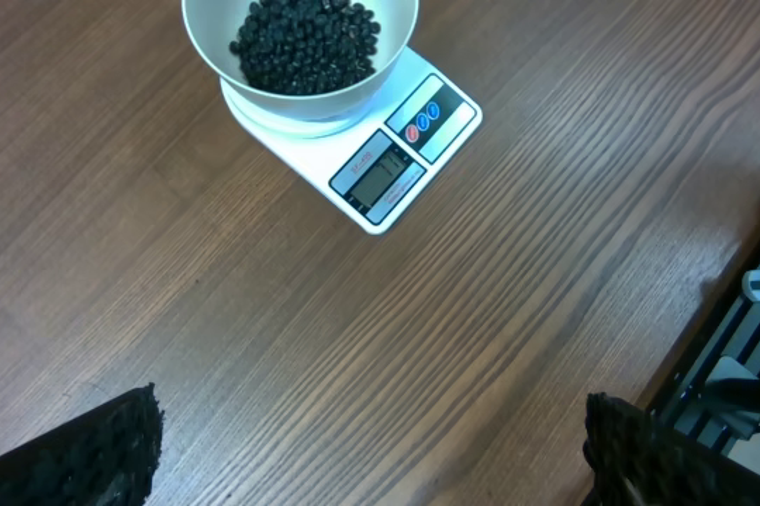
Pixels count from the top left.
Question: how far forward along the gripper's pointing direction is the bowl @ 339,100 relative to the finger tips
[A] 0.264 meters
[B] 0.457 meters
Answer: [A]

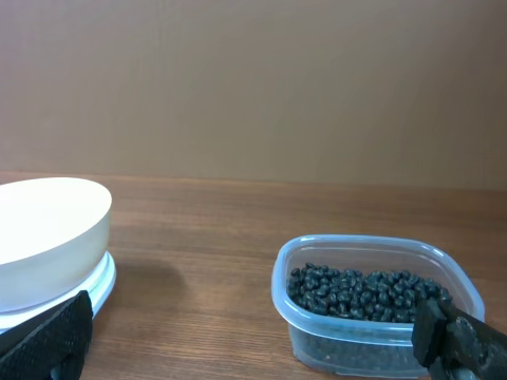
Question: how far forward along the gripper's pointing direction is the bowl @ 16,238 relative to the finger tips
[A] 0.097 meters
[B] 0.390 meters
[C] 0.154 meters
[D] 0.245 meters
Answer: [D]

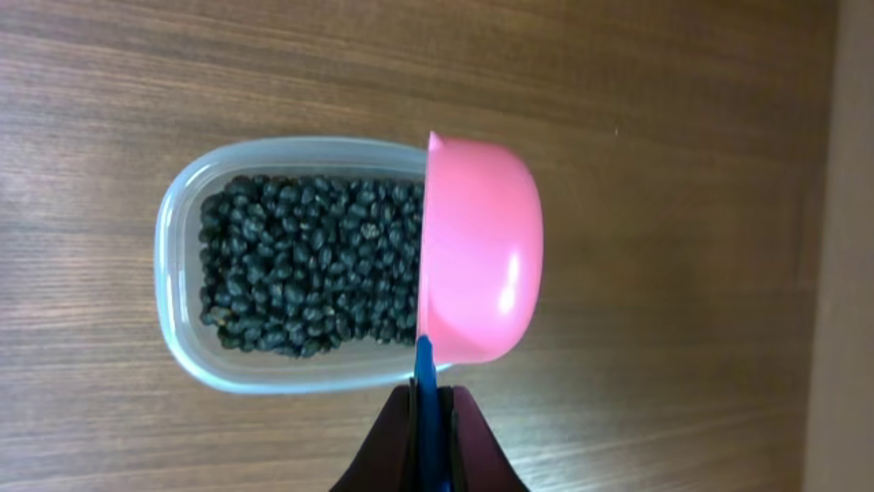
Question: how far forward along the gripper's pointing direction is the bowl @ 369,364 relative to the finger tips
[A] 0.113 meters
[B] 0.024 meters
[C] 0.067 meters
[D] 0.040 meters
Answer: [A]

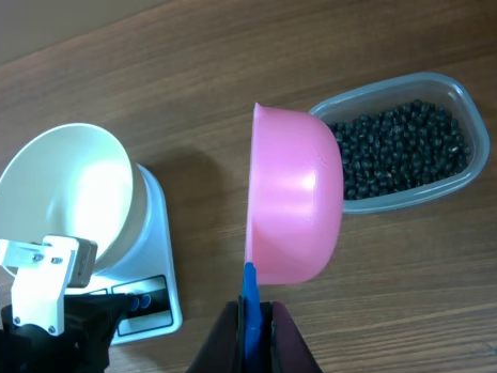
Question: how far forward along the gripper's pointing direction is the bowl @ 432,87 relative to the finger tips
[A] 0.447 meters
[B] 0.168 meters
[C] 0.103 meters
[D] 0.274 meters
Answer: [D]

